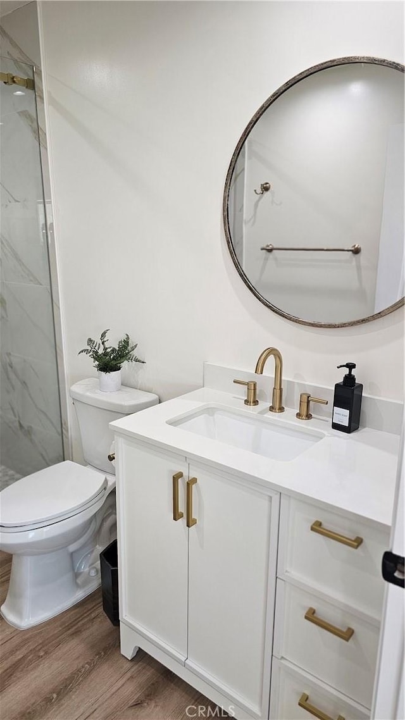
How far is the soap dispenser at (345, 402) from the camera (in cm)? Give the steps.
Endpoints: (350, 362), (344, 433)
True span ≈ 20.4 cm
Apparent span = sqrt((350 - 344)^2 + (433 - 362)^2) = 71 px
Focal length ≈ 490 px
Depth = focal length * true span / apparent span = 490 * 20.4 / 71 = 140.8 cm
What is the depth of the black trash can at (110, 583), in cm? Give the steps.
Endpoints: (112, 541), (114, 626)
True span ≈ 30.4 cm
Apparent span = sqrt((114 - 112)^2 + (626 - 541)^2) = 85 px
Depth = focal length * true span / apparent span = 490 * 30.4 / 85 = 175.2 cm
